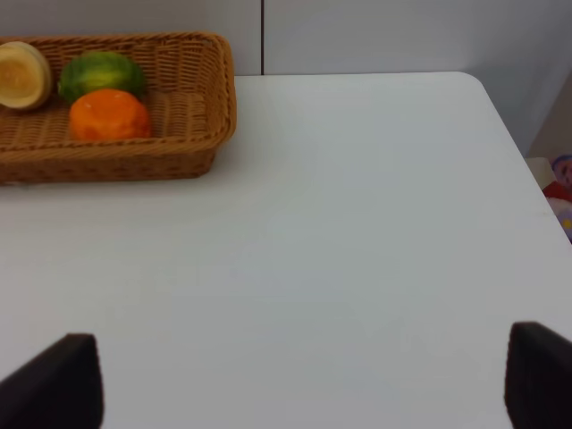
Judging from the image, how far is point (259, 298) from point (37, 192) (centimetres)?
Roughly 25.0 cm
Need depth of point (494, 354) from the camera. Measure in centimetres.
Roughly 41.5 cm
Give me the direct distance from point (494, 354) to point (198, 206). Measure in centimetres.
Roughly 28.8 cm
